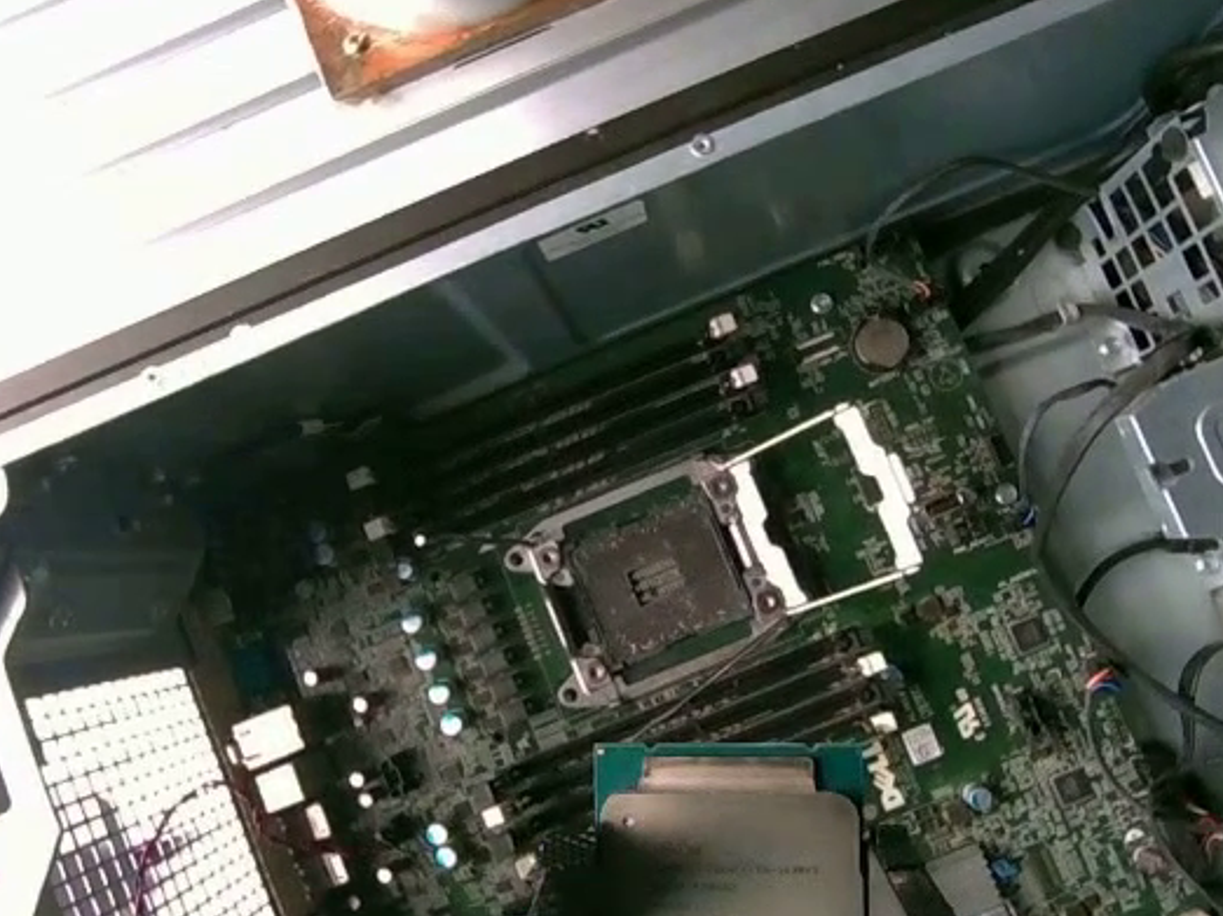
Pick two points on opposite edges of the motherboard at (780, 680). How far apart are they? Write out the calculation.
Actual span: about 28.2 cm
Endpoints: (333, 843), (1040, 586)
Apparent span = sqrt((1040 - 333)^2 + (843 - 586)^2) = 752 px
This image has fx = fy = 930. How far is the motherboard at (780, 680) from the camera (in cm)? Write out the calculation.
Distance from the camera = focal length * actual span / apparent span = 930 * 28.2 / 752 = 34.9 cm
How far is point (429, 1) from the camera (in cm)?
36.8
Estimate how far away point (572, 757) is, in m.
0.351
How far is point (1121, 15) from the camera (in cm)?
24.9
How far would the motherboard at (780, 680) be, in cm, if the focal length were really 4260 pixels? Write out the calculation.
Distance from the camera = focal length * actual span / apparent span = 4260 * 28.2 / 752 = 159.8 cm
